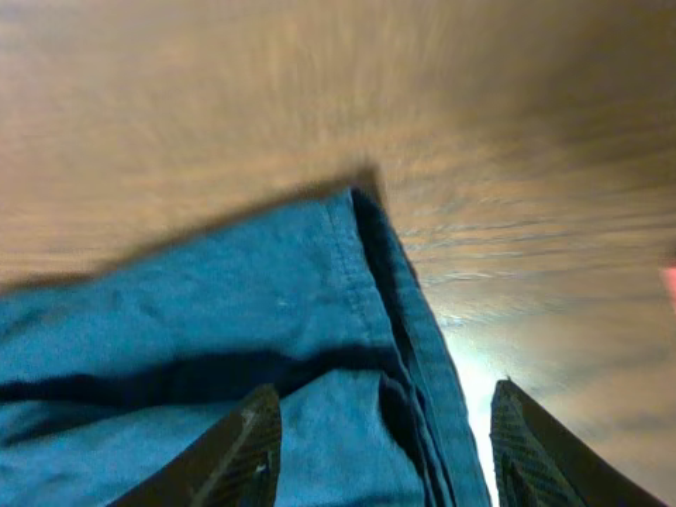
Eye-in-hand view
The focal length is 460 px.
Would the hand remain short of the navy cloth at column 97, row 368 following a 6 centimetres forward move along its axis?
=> Yes
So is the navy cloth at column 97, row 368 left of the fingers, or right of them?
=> Left
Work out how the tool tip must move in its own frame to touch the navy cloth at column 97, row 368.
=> Left 15.1 centimetres, down 8.4 centimetres, forward 11.8 centimetres
